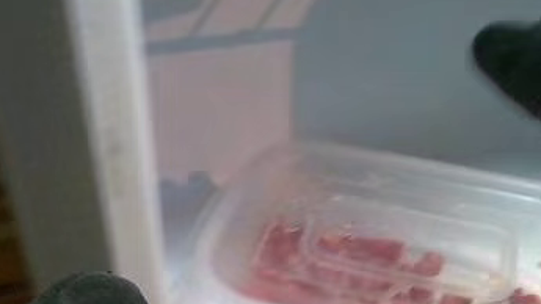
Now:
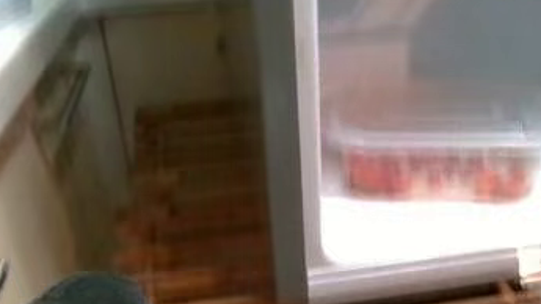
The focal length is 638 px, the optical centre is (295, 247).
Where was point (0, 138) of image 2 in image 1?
out of view
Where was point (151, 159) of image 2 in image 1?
out of view
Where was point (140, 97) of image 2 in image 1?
out of view
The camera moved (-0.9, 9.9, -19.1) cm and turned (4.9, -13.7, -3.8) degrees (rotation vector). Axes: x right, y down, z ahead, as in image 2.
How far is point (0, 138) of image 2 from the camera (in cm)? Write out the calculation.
Same point in image 1: out of view, so can't triangulate
Depth by eye: about 44.8 cm
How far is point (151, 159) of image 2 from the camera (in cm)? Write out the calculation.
Same point in image 1: out of view, so can't triangulate
Depth by eye: about 67.2 cm
